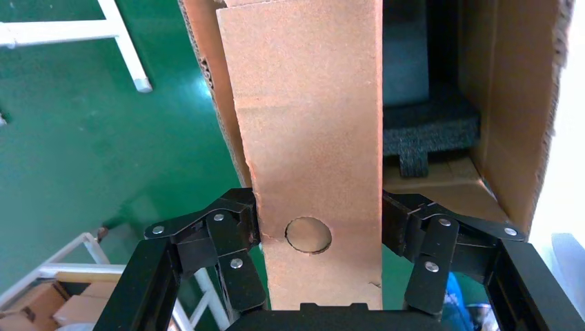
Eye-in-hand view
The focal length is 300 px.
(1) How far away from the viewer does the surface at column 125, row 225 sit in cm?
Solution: ~181cm
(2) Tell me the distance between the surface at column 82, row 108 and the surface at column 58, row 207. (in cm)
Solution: ~84cm
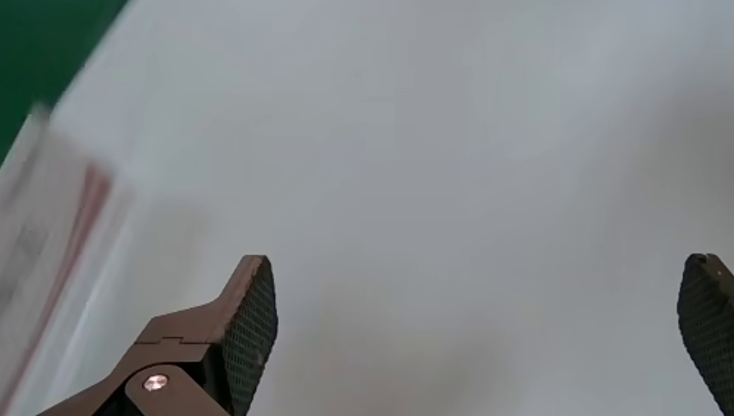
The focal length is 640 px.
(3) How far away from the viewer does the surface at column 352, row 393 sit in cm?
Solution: ~41cm
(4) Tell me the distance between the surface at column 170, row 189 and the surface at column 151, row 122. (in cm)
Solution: ~5cm
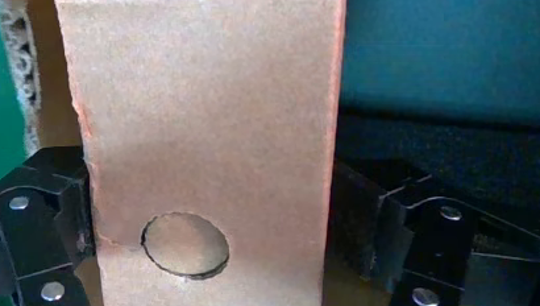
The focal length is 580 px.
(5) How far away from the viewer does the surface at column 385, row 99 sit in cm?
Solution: ~42cm
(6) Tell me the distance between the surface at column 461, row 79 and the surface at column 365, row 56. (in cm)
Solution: ~6cm
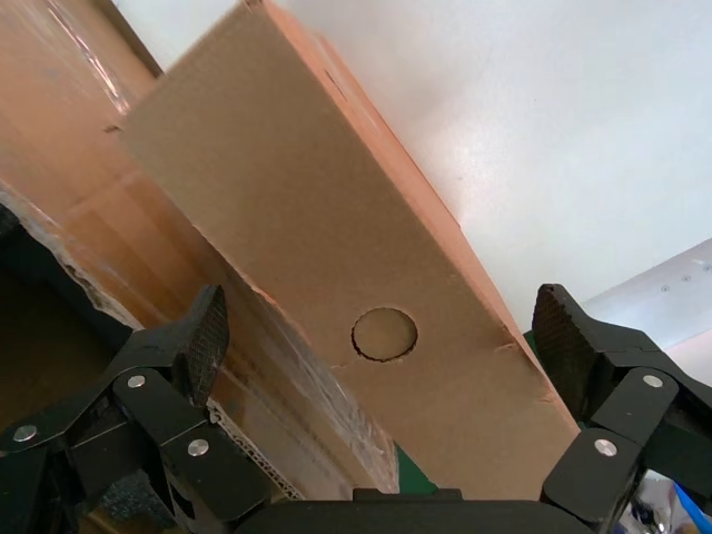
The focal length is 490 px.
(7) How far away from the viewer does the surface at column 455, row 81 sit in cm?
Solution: ~35cm
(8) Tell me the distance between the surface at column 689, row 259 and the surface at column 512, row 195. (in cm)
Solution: ~57cm
